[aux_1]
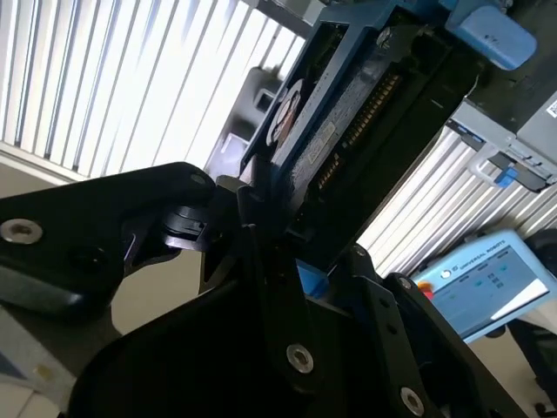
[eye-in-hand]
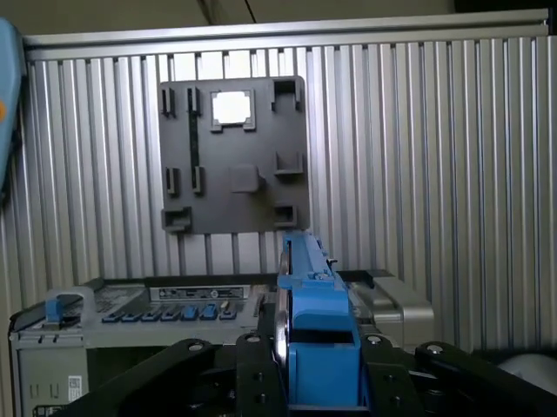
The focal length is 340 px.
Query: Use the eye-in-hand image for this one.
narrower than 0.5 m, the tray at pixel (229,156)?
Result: Yep.
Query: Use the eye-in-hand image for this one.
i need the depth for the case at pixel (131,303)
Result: 0.415 m.
